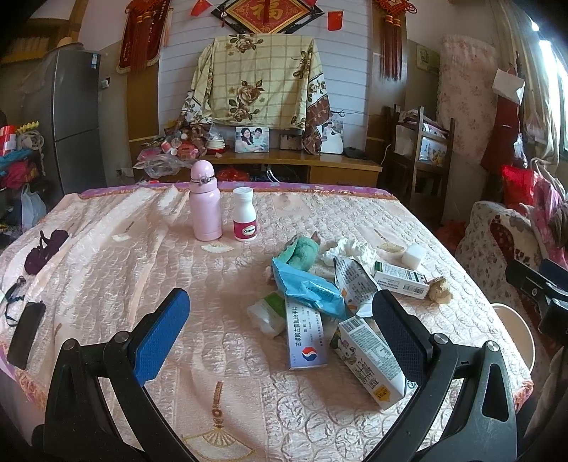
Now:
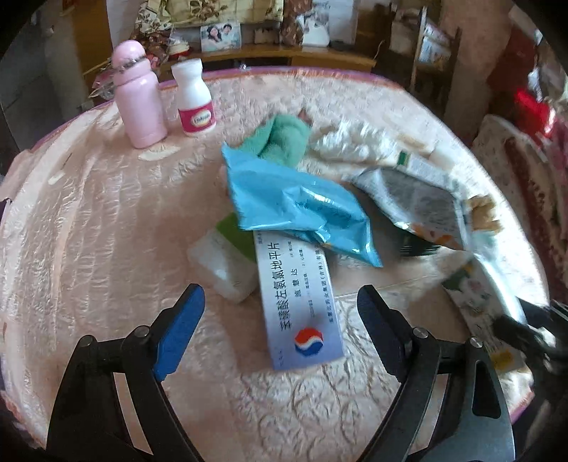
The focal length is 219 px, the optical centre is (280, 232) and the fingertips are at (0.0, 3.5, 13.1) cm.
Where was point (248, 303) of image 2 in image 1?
[277, 339]
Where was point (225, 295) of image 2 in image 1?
[267, 332]
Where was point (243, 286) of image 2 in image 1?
[276, 329]
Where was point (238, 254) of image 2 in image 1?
[275, 314]
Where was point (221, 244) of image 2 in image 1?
[266, 307]
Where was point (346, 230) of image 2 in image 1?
[331, 303]
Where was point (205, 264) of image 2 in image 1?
[257, 315]
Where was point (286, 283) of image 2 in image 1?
[299, 325]
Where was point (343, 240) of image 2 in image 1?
[329, 307]
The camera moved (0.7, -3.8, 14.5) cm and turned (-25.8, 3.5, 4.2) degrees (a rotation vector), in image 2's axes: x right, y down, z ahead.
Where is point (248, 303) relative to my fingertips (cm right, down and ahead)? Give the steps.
Same point in image 1: (277, 339)
Lens distortion: too large to triangulate
Depth ~ 15.0 cm
Right of the camera ~ -2.3 cm
Down from the camera ~ 5.1 cm
From the fingertips = (right, down, depth) - fingertips = (-2.3, 5.1, 15.0) - (0.0, 3.5, 13.1) = (-2.3, 1.6, 1.9) cm
Between the fingers? no
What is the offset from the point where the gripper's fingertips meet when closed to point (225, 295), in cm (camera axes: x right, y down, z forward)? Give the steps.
Same point in image 1: (267, 332)
Lens distortion: too large to triangulate
Depth ~ 14.0 cm
Right of the camera ~ -3.7 cm
Down from the camera ~ 4.2 cm
From the fingertips = (right, down, depth) - fingertips = (-3.7, 4.2, 14.0) - (0.0, 3.5, 13.1) = (-3.7, 0.7, 0.9) cm
Between the fingers? maybe
